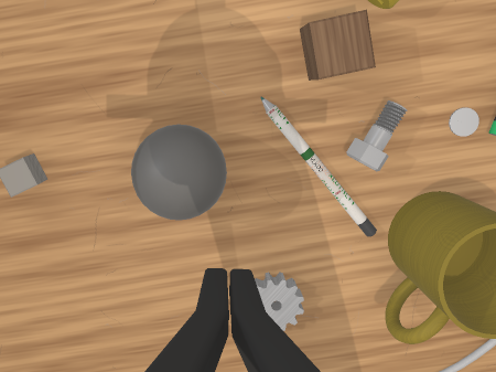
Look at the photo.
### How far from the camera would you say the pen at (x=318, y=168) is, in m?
0.344

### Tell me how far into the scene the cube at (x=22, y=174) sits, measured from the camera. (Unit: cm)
31.6

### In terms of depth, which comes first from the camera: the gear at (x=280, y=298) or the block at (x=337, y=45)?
block

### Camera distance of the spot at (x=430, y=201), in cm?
34.6

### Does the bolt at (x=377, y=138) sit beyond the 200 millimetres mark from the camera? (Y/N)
Y.

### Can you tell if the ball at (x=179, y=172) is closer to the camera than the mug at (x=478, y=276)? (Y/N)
Y.

